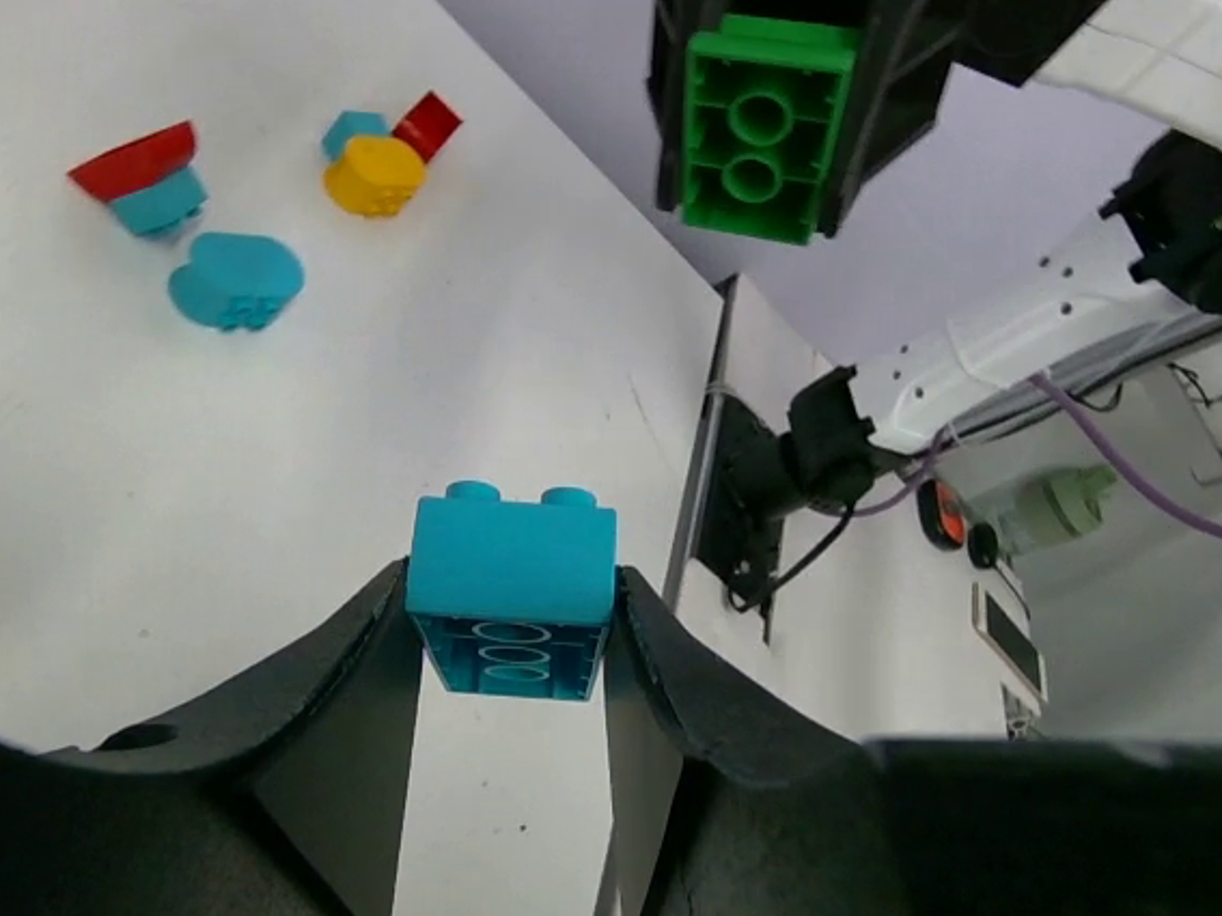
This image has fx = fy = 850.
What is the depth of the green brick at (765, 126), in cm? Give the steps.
Actual size ≈ 3.3 cm
Edge pixels: (685, 112), (834, 138)
Size in the image = √((834 − 685)² + (138 − 112)²) = 151 px
Depth = focal length × actual size ÷ size in the image = 850 × 3.3 ÷ 151 = 18.6 cm
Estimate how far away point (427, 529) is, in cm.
12.9
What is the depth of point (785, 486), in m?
0.67
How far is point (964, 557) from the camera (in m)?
1.02
